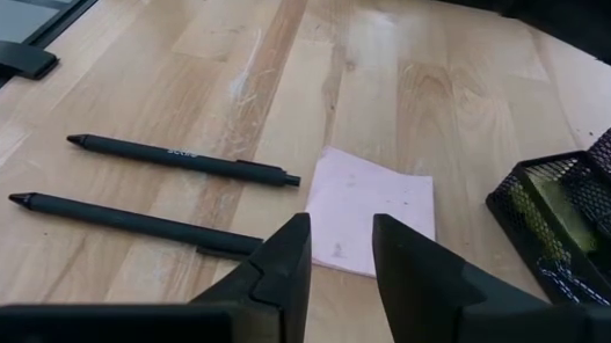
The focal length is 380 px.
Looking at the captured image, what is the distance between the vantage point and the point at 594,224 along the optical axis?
0.219 meters

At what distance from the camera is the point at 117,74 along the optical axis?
275 millimetres

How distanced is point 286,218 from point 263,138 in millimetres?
64

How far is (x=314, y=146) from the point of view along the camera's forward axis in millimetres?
254

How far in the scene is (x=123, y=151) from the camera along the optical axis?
227 millimetres

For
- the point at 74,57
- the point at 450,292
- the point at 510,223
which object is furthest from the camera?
the point at 74,57

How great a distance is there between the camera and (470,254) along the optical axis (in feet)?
0.711

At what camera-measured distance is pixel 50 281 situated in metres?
0.180

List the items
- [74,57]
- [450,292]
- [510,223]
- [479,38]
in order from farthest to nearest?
1. [479,38]
2. [74,57]
3. [510,223]
4. [450,292]

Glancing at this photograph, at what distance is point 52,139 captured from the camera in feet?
0.763

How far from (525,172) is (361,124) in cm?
11.0

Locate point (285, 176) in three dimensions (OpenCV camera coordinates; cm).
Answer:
(-1.2, 0.3, 22.7)

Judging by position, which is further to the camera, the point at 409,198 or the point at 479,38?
the point at 479,38

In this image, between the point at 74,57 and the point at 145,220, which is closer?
the point at 145,220

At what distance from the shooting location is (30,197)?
0.199 metres

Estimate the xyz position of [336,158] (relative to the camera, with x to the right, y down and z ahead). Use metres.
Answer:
(0.020, -0.009, 0.247)

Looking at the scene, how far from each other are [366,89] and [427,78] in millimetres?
60

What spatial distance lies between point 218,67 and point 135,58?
65 millimetres

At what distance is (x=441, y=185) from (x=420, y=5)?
24.5 cm

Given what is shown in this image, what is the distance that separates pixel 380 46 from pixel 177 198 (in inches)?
8.96

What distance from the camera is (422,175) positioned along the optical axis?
0.819ft

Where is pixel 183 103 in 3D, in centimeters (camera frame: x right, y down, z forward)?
(-8.7, -4.8, 26.5)

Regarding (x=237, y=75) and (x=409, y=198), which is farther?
(x=237, y=75)
